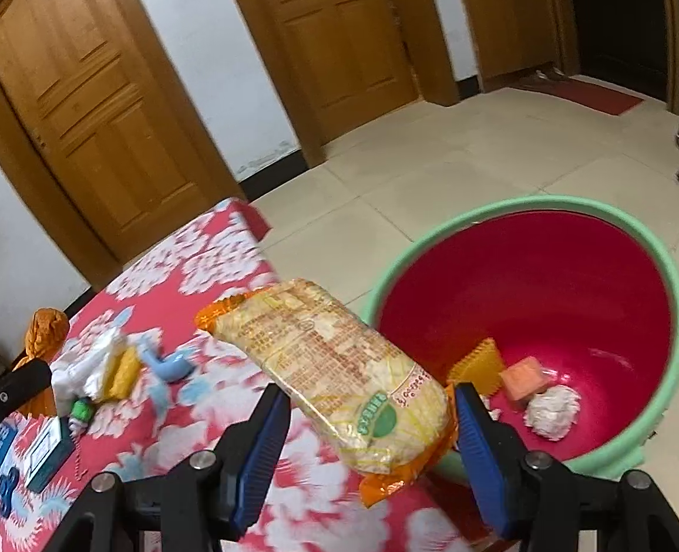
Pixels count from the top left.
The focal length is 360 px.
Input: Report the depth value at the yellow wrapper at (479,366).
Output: 15.3 inches
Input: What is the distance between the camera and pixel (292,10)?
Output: 58.3 inches
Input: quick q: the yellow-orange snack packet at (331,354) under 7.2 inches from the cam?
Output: yes
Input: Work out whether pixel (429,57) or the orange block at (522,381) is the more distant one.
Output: pixel (429,57)
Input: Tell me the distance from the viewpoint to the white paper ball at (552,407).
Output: 13.1 inches
